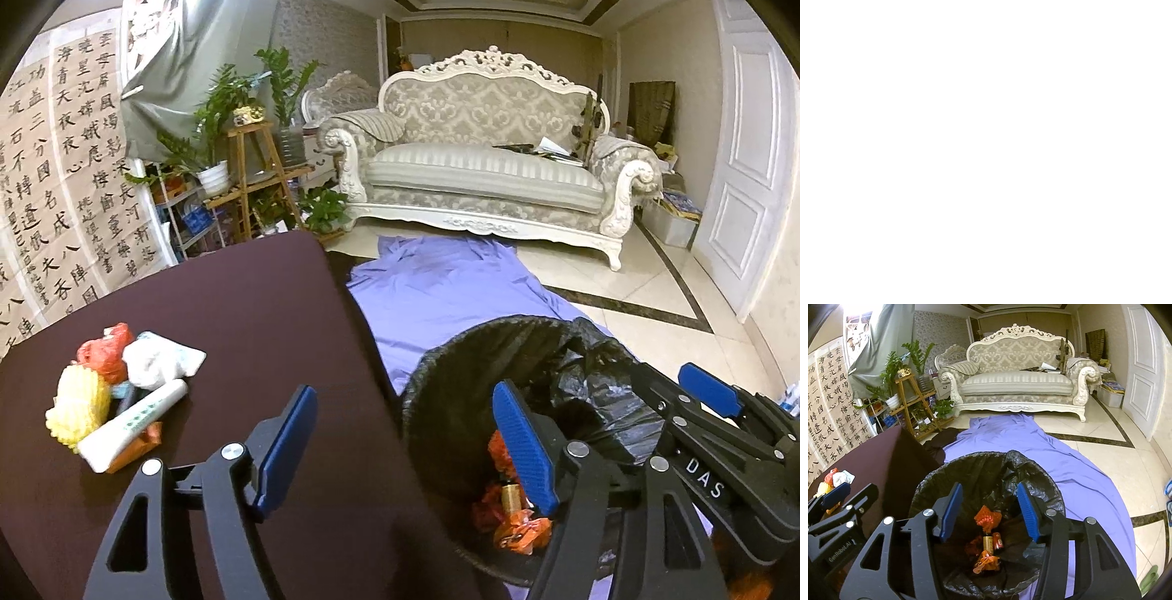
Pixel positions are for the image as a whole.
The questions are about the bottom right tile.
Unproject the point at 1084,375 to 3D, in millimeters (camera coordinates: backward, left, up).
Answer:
(-1016, -936, 751)

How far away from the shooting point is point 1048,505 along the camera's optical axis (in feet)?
0.663

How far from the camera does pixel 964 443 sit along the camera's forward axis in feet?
4.351

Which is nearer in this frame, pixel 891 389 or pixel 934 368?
pixel 891 389

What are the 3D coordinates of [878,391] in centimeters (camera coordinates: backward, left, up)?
(-99.3, 114.4, 60.7)

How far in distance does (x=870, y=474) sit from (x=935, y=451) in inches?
44.62

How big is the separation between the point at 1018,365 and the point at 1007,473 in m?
1.894

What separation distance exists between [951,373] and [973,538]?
5.518ft

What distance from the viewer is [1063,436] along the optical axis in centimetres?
118.2

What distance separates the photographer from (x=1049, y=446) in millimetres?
1097

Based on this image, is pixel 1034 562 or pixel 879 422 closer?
pixel 1034 562

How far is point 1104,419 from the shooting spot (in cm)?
131.0

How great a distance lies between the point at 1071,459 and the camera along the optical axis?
3.109 feet

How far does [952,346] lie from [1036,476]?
4.014m

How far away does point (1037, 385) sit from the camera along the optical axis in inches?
48.72

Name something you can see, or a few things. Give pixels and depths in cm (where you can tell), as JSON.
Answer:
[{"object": "small red bottle", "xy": [998, 540], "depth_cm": 27.9}, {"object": "purple sheet", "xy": [1070, 464], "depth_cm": 92.0}, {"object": "black-lined trash bin", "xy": [990, 467], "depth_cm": 30.9}, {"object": "orange mesh wad", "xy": [987, 517]}]

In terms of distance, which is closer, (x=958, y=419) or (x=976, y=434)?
(x=976, y=434)

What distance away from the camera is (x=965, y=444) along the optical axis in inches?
51.30
